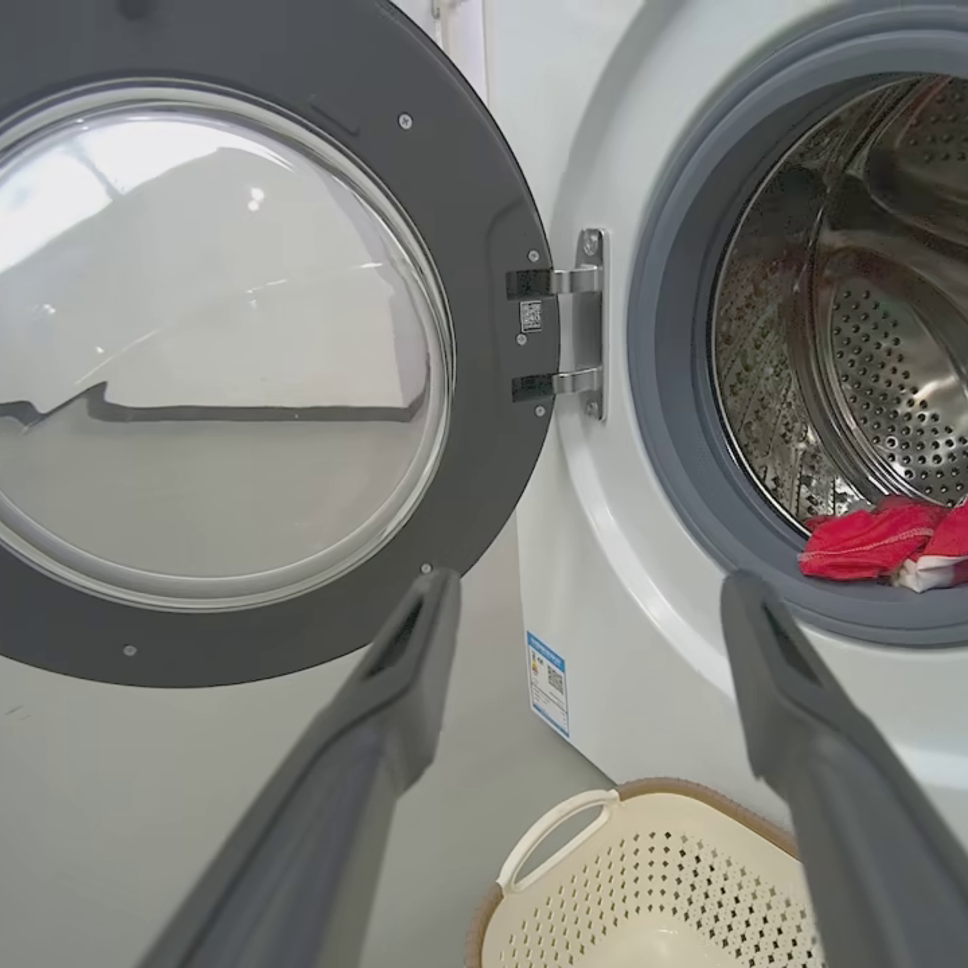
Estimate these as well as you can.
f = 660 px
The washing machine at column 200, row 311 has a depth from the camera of 38 centimeters.
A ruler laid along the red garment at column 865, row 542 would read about 9 centimeters.
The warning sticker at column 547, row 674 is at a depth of 71 centimeters.
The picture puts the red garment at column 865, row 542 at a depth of 44 centimeters.
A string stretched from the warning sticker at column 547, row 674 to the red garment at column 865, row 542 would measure 38 centimeters.
